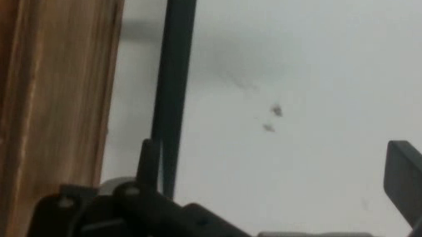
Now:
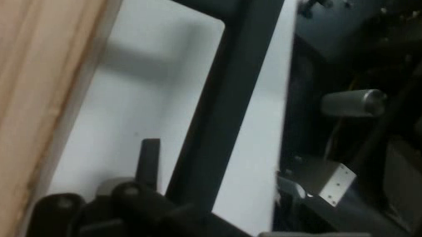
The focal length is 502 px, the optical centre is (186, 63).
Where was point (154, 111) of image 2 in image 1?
out of view
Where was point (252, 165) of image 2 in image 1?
out of view
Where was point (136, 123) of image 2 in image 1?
out of view
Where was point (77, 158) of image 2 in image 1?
out of view
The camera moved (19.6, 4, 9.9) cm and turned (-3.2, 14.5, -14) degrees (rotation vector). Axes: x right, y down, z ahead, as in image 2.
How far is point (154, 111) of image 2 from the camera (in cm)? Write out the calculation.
Match in image 1: out of view, so can't triangulate
Estimated depth ≈ 25.0 cm
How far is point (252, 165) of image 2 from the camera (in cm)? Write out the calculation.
Match in image 1: out of view, so can't triangulate
Estimated depth ≈ 25.6 cm
